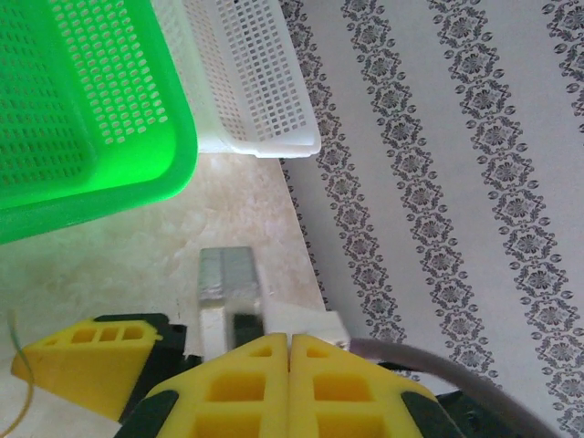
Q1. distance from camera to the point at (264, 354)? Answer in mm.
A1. Roughly 82 millimeters from the viewpoint.

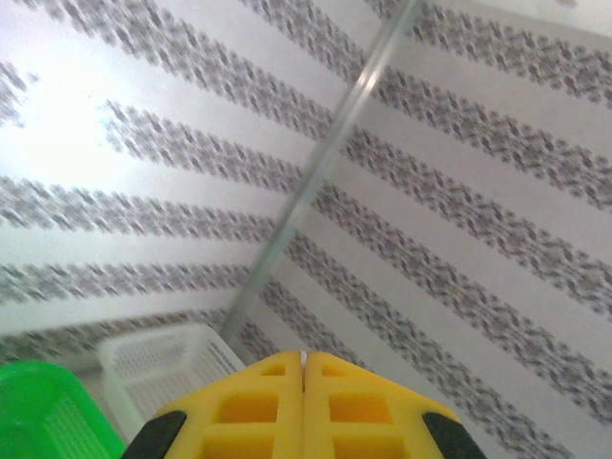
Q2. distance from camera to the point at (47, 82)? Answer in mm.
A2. Roughly 440 millimeters from the viewpoint.

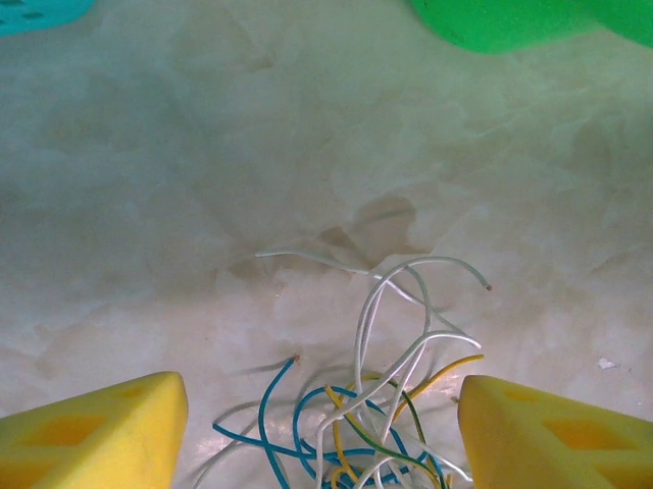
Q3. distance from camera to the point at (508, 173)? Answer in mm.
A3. Roughly 168 millimeters from the viewpoint.

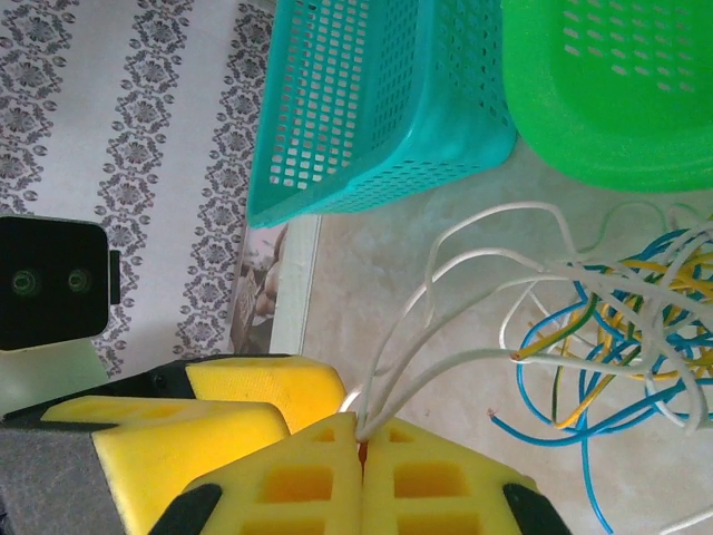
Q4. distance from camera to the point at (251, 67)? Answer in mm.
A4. Roughly 690 millimeters from the viewpoint.

